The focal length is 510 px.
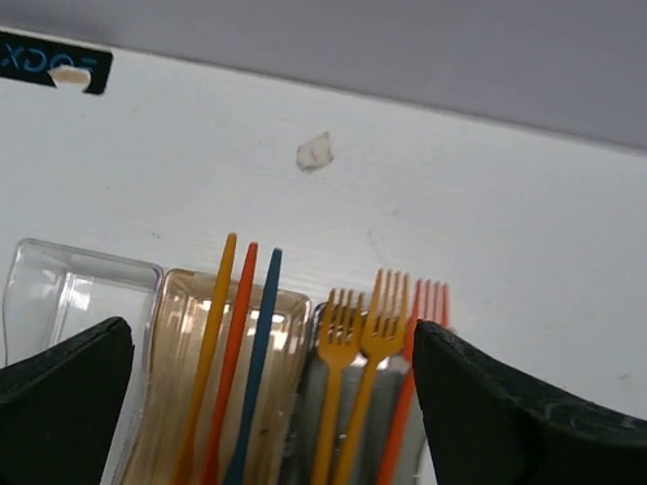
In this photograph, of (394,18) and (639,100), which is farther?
(639,100)

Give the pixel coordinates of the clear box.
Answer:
[65, 297]

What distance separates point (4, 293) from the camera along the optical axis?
314 mm

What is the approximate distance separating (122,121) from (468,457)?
0.326 meters

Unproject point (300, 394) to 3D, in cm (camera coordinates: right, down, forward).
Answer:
(-1.3, 8.5, 28.0)

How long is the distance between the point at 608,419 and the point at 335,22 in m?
0.279

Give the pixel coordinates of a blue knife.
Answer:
(253,387)

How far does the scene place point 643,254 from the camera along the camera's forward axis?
0.379m

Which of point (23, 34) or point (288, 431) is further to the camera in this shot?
point (23, 34)

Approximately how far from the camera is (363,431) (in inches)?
11.99

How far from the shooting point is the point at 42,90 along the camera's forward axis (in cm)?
34.6

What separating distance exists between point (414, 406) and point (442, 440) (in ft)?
0.610

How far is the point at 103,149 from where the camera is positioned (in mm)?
343

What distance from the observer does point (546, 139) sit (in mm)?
388

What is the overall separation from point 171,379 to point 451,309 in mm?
190

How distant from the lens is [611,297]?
14.50 inches

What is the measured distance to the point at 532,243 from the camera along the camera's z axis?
369mm

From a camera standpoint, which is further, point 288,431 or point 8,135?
point 8,135

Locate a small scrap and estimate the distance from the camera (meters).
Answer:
(313,152), 0.362 meters

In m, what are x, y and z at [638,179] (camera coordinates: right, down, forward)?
(0.231, -0.046, 0.391)
